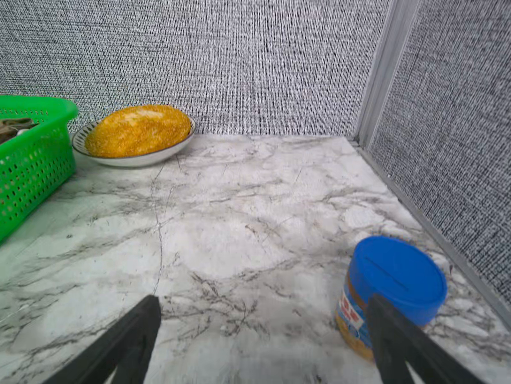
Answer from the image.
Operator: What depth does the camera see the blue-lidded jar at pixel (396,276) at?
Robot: 152 mm.
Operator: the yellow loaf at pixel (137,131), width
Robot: 77 mm.
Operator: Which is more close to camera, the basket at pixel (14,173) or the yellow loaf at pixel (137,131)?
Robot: The basket.
